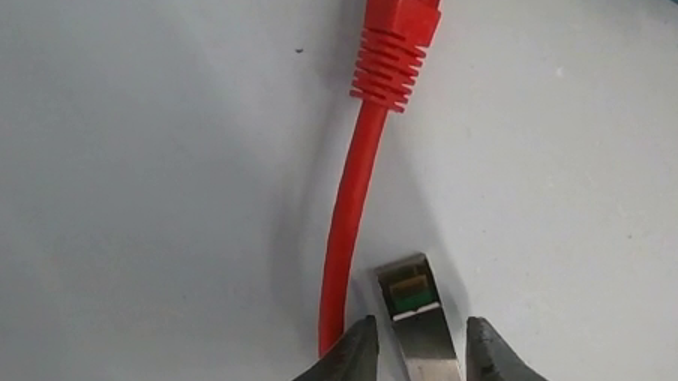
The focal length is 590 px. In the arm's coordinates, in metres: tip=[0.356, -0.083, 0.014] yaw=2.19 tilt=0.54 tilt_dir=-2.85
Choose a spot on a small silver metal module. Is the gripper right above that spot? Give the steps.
Small silver metal module: pixel (422, 356)
Spot straight below the gripper: (417, 330)
Offset right in the picture ≈ 0.001 m
Offset up in the picture ≈ -0.007 m
Picture right, in the arm's axes = (cos(yaw), sin(yaw)) = (cos(2.19), sin(2.19)) = (-0.580, 0.814)
Picture up, in the arm's axes = (-sin(yaw), cos(yaw)) = (-0.814, -0.580)
Move = offset right × picture right + offset up × picture up = 0.001 × (-0.580, 0.814) + (-0.007) × (-0.814, -0.580) = (0.005, 0.005) m
Target = tip + move = (0.356, -0.083) + (0.005, 0.005) = (0.361, -0.078) m
Length of the move = √(0.005² + 0.005²) = 0.007 m
Lined up (within 0.02 m)? 0.007 < 0.02, so yes
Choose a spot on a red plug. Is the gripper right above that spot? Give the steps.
Red plug: pixel (402, 15)
Spot straight below the gripper: (417, 330)
Offset right in the picture ≈ -0.004 m
Offset up in the picture ≈ 0.074 m
Picture right, in the arm's axes = (cos(yaw), sin(yaw)) = (cos(2.19), sin(2.19)) = (-0.580, 0.814)
Picture up, in the arm's axes = (-sin(yaw), cos(yaw)) = (-0.814, -0.580)
Move = offset right × picture right + offset up × picture up = -0.004 × (-0.580, 0.814) + 0.074 × (-0.814, -0.580) = (-0.058, -0.046) m
Target = tip + move = (0.356, -0.083) + (-0.058, -0.046) = (0.298, -0.129) m
Length of the move = √((-0.058)² + (-0.046)²) = 0.074 m
Lined up (within 0.02 m)? 0.074 ≥ 0.02, so no
